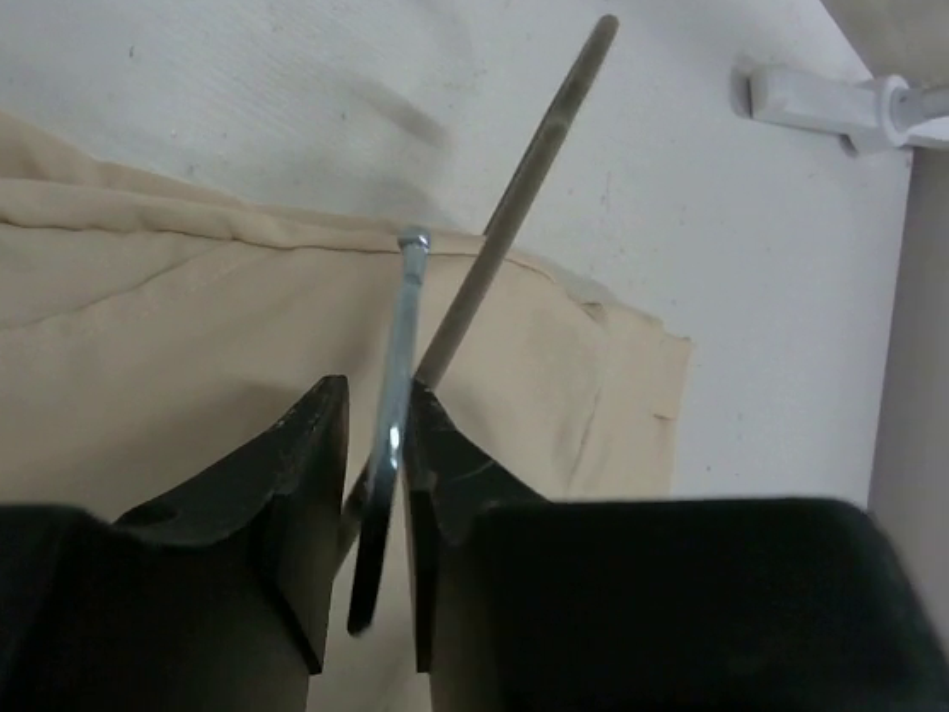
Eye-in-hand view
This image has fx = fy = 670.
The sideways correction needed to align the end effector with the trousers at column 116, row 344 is 9 cm left.
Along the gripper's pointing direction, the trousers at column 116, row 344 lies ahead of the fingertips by 5 cm.
